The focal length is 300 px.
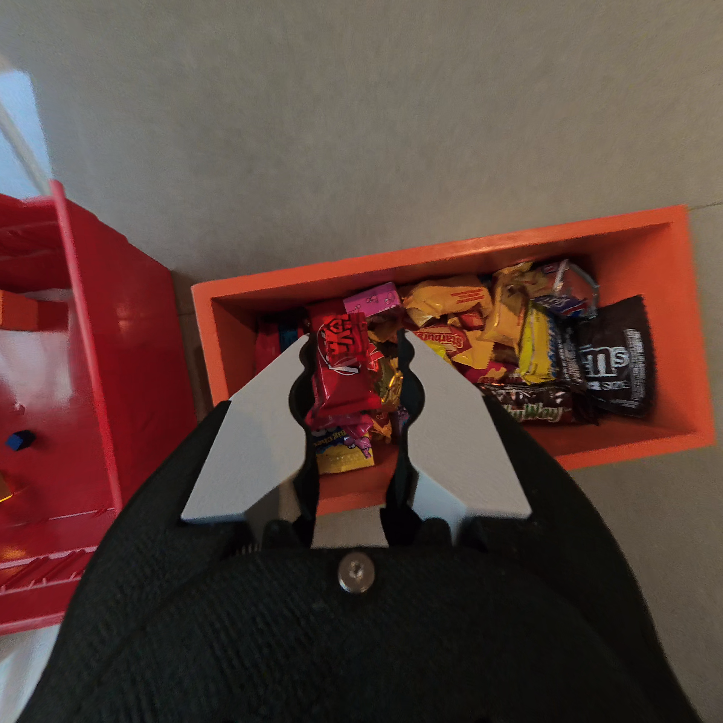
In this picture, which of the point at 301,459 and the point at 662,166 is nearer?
the point at 301,459

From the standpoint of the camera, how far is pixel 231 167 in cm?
24.6

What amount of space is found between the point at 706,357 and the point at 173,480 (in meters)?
0.393

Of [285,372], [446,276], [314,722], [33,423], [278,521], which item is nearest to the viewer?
[314,722]

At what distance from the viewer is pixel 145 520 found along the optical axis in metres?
0.062

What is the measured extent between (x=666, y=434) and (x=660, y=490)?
15.6 centimetres

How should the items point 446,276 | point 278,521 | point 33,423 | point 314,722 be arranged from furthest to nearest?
point 33,423, point 446,276, point 278,521, point 314,722

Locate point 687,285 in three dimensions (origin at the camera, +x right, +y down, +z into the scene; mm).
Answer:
(167, -39, 156)

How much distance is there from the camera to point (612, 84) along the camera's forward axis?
0.253 metres

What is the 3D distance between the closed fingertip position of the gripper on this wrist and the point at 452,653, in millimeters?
124

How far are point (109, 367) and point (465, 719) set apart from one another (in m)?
0.190

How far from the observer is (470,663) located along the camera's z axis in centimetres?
4.1

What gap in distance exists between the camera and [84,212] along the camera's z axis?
0.523 feet

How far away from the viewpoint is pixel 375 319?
0.201m

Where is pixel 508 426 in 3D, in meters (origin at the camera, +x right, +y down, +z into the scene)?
(0.040, 0.018, 0.083)

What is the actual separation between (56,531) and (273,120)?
1.179 ft

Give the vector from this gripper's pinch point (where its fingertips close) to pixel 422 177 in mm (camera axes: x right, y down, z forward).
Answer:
(52, -139, 98)

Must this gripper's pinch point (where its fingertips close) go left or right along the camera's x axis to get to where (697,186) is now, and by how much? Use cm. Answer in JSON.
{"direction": "right", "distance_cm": 28.7}

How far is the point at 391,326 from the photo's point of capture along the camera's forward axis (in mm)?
217

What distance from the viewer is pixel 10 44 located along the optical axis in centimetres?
23.9

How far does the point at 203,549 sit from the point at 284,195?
25.9 centimetres

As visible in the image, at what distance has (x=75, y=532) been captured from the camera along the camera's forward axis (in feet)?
0.725

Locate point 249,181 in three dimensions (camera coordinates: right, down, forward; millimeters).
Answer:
(-91, -147, 247)

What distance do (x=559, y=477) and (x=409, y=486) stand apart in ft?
0.113

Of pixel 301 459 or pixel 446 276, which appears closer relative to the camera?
pixel 301 459

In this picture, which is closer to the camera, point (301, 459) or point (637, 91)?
point (301, 459)

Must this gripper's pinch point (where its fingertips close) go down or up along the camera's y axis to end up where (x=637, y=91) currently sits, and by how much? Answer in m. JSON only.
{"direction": "up", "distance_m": 0.212}
